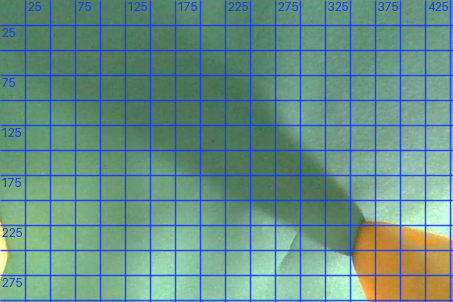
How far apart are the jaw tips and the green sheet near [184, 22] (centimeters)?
5.6
